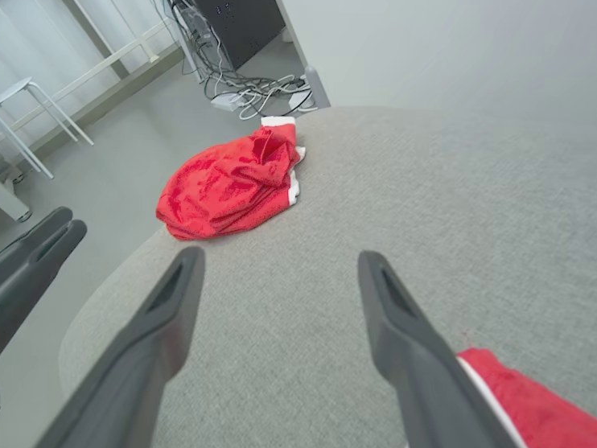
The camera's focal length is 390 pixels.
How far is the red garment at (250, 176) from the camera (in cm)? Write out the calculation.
Physical span: about 17.5 cm
Endpoints: (166, 223), (302, 148)
Apparent span = sqrt((302 - 166)^2 + (223 - 148)^2) = 155 px
Depth = focal length * physical span / apparent span = 390 * 17.5 / 155 = 44.0 cm
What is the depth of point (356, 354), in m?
0.261
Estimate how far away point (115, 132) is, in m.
2.504
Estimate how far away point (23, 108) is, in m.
2.590
